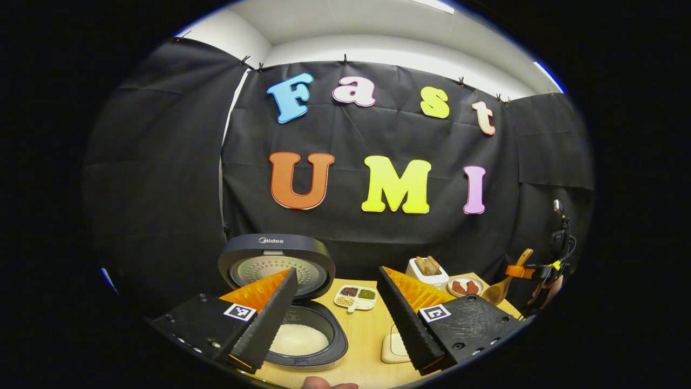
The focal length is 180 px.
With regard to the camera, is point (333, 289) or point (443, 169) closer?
point (333, 289)

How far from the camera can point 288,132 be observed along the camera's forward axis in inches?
30.34

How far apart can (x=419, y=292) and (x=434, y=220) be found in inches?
30.87

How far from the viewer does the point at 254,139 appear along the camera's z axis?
75.7 centimetres

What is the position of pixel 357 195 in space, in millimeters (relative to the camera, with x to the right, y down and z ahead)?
(56, -8, 793)

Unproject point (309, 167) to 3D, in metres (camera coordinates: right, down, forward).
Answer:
(-0.170, -0.154, 0.783)

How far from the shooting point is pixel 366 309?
0.47 meters

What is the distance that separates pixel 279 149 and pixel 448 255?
3.466 feet

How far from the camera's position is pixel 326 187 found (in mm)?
790

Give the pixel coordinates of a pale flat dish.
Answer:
(393,348)

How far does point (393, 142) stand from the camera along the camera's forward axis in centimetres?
77.4

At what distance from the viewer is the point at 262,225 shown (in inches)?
30.41

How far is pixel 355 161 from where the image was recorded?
0.78 metres

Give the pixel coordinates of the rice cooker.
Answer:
(302, 346)

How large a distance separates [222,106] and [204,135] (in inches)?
8.48

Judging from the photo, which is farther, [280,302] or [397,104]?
[397,104]

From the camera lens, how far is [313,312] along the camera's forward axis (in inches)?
12.04

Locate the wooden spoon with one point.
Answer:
(495, 293)

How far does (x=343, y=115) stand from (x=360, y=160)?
27.7 cm

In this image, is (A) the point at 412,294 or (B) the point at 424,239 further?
(B) the point at 424,239
